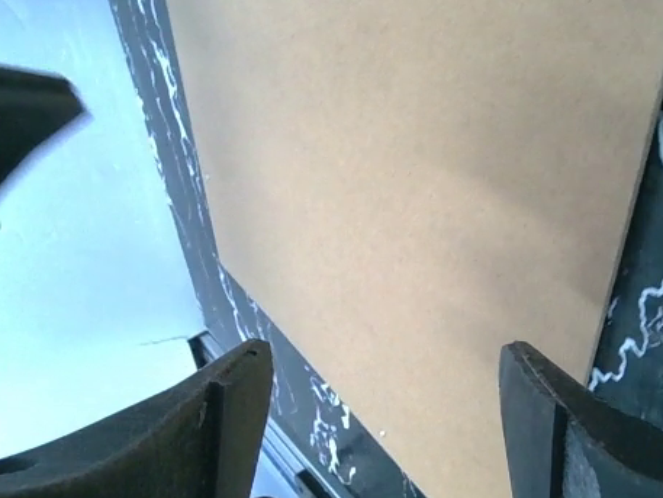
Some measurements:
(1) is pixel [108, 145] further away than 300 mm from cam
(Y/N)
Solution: Y
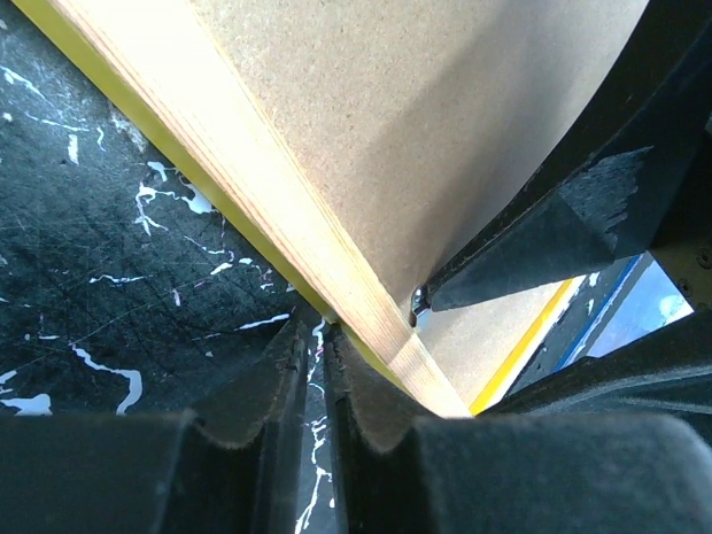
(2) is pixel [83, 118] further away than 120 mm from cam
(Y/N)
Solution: N
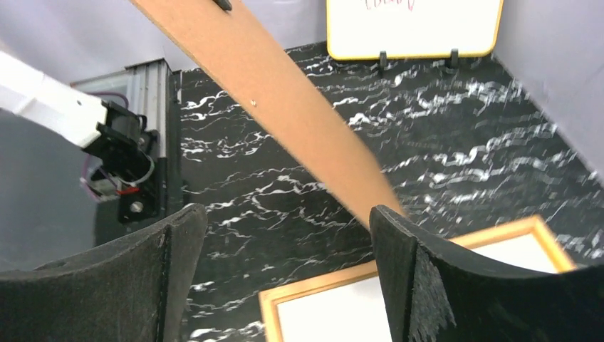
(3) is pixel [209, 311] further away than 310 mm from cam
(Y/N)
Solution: Y
